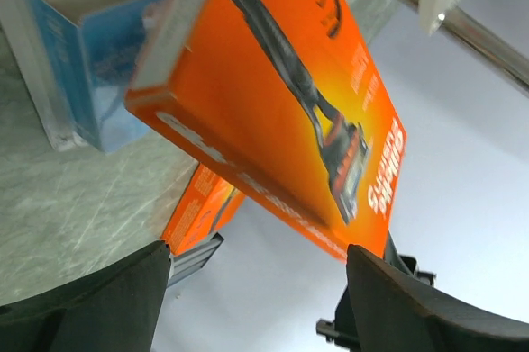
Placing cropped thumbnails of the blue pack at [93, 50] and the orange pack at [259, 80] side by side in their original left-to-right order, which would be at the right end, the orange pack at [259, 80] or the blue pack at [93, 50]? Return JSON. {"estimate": "the orange pack"}
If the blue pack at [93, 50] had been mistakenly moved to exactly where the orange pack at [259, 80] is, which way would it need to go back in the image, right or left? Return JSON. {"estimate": "left"}
